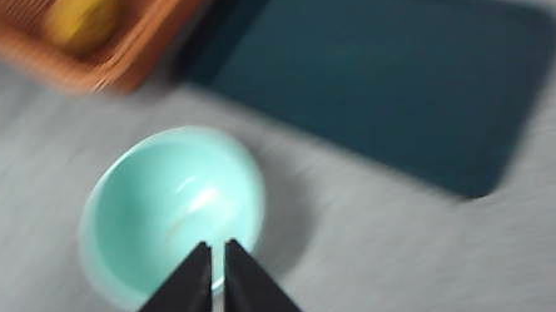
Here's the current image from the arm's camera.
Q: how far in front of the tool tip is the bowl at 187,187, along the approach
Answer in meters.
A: ~0.272 m
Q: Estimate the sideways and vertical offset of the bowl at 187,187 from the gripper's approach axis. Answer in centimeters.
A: 2.1 cm left, 12.5 cm down
